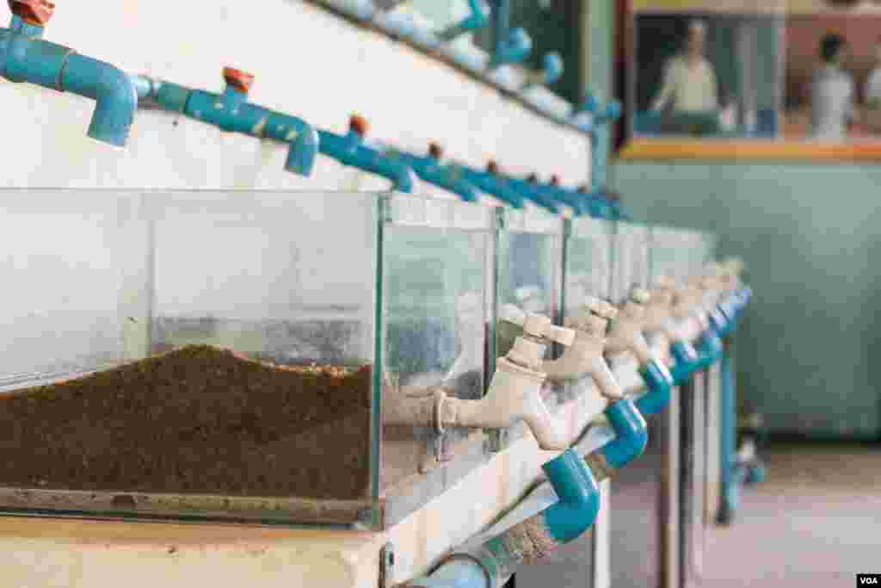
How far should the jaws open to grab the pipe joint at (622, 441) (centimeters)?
4.5 cm
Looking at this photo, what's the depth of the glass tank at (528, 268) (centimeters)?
Close to 183.5 cm.
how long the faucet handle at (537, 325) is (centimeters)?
Roughly 5.8 cm.
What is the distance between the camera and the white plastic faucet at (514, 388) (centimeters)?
Roughly 152.1 cm from the viewpoint.
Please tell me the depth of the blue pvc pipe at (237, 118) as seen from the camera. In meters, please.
Depth: 1.919 m.
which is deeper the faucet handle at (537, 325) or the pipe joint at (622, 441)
The pipe joint, I'd say.
